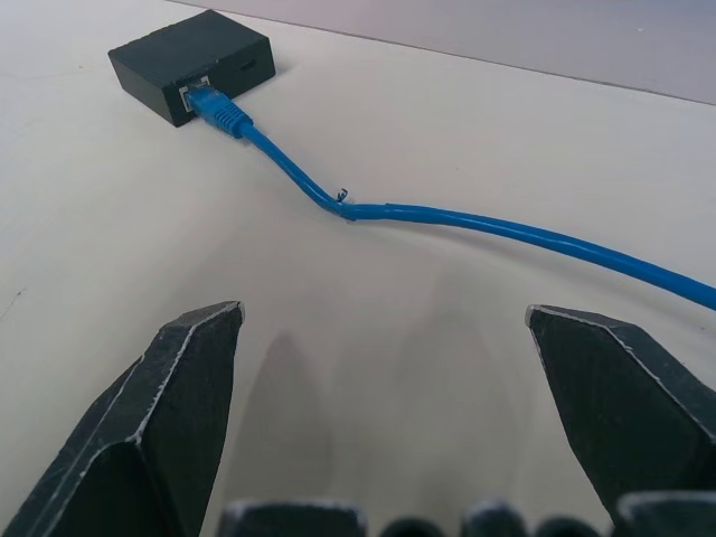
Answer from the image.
What depth would a depth sensor at the camera report for the surface at (674, 367)?
6.5 centimetres

I need to know: is the surface at (463, 363) over 20 centimetres from the camera?
no

I'm trying to tell which is farther from the camera, the surface at (396, 439) or the surface at (181, 374).
the surface at (396, 439)

Need depth of the surface at (380, 449) from the camera.
10.0 centimetres

Find the distance between the surface at (449, 316) and the camera.
12.1 centimetres

Find the distance between the surface at (320, 299) and the camera.
12.5 centimetres

What's the distance between the surface at (181, 374) and the surface at (449, 316)?
7.6 centimetres

